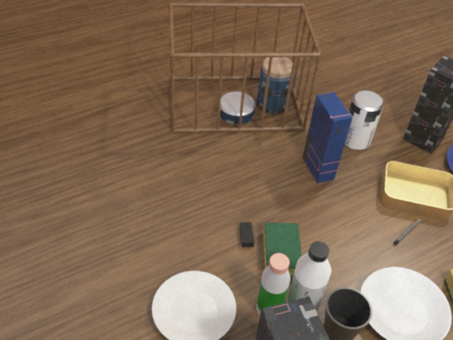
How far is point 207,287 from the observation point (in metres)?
0.96

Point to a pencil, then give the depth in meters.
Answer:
[406,231], 1.068 meters

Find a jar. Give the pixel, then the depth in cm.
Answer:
(275, 84), 122.8 cm

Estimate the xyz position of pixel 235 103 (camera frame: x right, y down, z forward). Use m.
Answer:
(0.020, -0.152, 1.260)

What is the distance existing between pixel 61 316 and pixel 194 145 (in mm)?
466

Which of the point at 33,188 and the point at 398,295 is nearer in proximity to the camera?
the point at 398,295

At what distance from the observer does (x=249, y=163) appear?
3.876 feet

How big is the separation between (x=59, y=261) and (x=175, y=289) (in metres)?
0.22

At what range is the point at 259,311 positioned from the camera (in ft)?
3.05

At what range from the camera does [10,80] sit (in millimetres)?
1327

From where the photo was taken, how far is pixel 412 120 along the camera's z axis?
121.5 centimetres

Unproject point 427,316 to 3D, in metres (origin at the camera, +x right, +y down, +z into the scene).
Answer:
(0.345, 0.253, 0.947)

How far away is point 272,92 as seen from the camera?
1246 millimetres

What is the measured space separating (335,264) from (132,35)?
0.85 meters

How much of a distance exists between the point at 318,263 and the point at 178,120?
55.8cm

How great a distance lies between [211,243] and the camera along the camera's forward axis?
3.386 ft

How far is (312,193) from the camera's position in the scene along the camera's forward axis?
1133mm

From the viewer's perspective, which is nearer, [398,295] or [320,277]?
[320,277]

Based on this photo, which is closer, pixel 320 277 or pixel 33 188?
pixel 320 277
